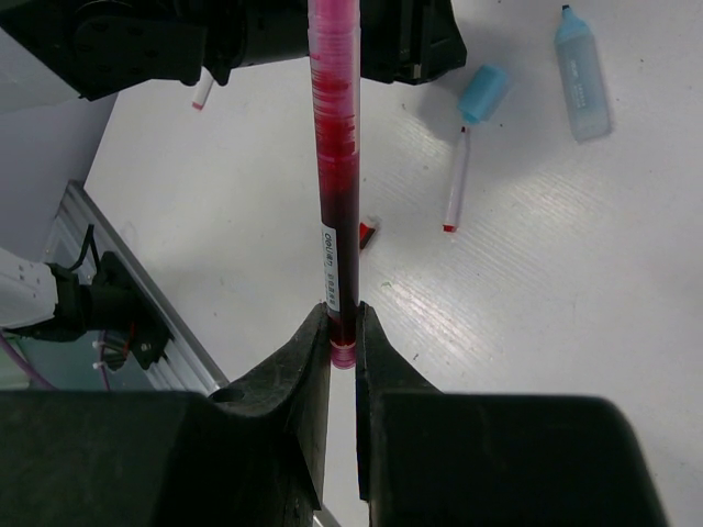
Ignore everything else; how wide is the blue cap seen at (481, 98) in cm? Digits only. 2.8
